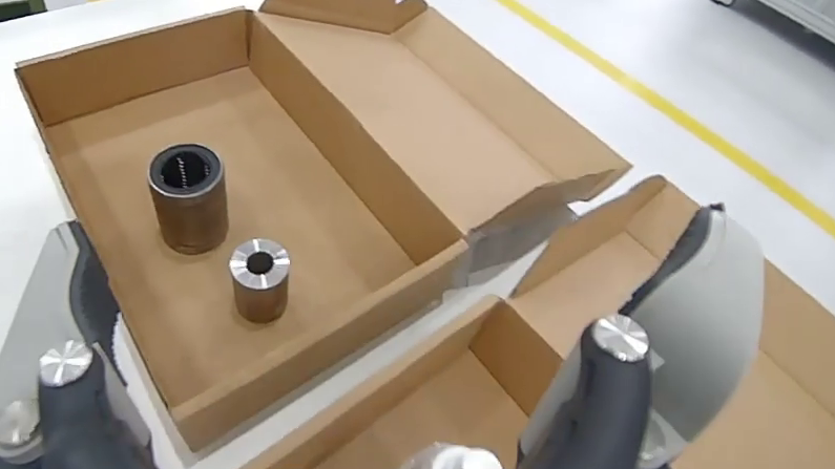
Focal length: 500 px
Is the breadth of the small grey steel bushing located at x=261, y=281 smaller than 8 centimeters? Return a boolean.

True

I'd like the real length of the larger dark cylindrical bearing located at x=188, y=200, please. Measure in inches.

3.2 inches.

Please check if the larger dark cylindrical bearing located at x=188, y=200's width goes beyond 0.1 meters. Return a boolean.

False

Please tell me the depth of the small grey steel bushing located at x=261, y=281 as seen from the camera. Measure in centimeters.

31.9 centimeters.

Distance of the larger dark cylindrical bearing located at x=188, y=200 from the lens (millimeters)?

331 millimeters.

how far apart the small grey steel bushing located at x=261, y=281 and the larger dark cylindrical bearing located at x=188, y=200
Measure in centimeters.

7.3 centimeters.

